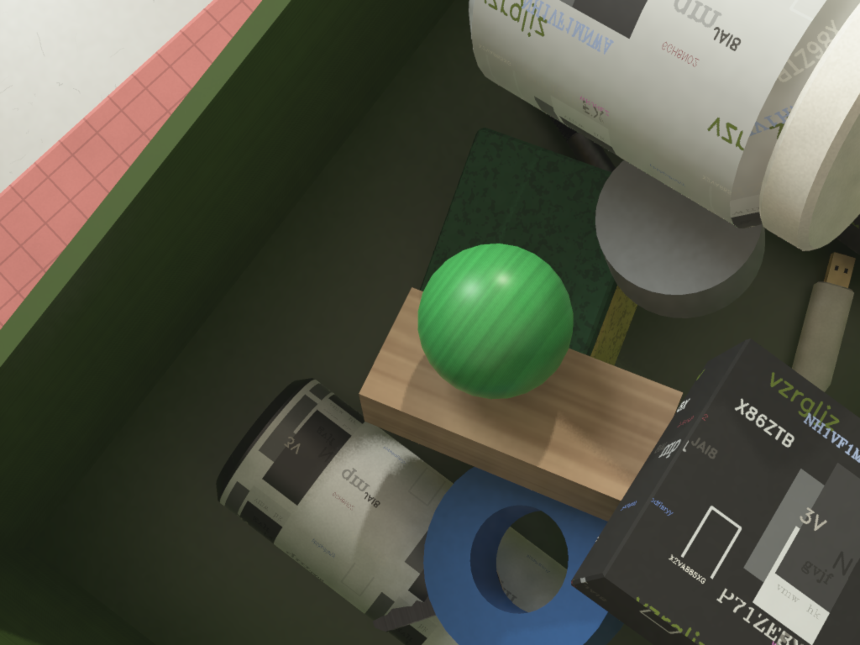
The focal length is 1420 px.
Q1. camera to point [206, 444] distance pls
(Unit: mm) Answer in a sentence.
A1. From the viewpoint of this photo, point [206, 444] is 515 mm away.

Q2. How far into the scene is the cap seen at [673, 247], counting from the camera (mm)? Answer in a sentence.
A2. The distance from the camera to the cap seen at [673, 247] comes out to 416 mm.

Q3. What's the distance between the cap seen at [673, 247] and the plug seen at [825, 322] (mm)? Answer in a sentence.
A3. Measured point to point, the cap seen at [673, 247] and the plug seen at [825, 322] are 119 mm apart.

